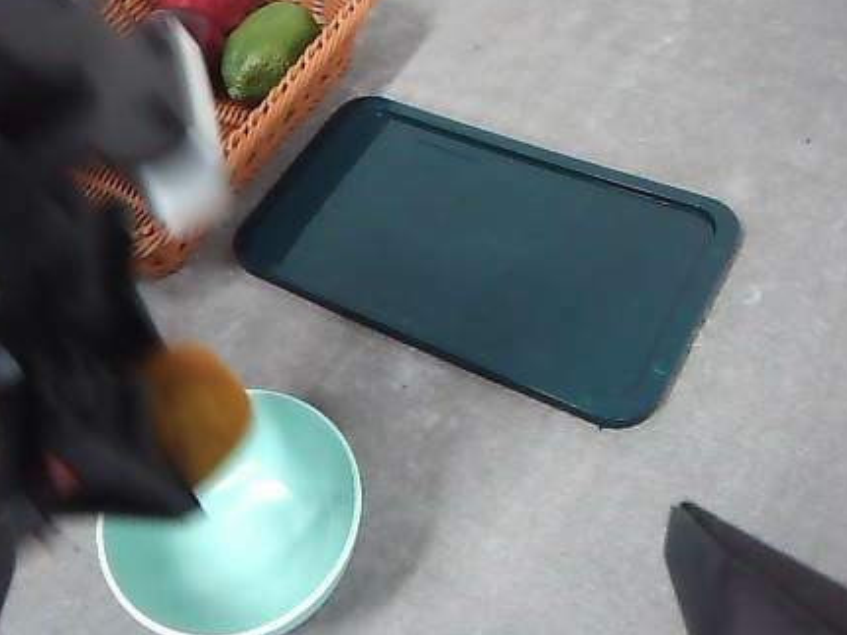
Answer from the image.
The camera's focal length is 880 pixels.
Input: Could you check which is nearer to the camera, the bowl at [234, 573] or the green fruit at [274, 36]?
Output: the bowl
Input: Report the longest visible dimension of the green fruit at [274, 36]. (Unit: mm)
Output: 73 millimeters
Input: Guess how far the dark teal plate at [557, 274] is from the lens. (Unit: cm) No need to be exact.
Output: 51 centimeters
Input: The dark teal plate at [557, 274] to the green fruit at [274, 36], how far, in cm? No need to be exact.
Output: 24 centimeters
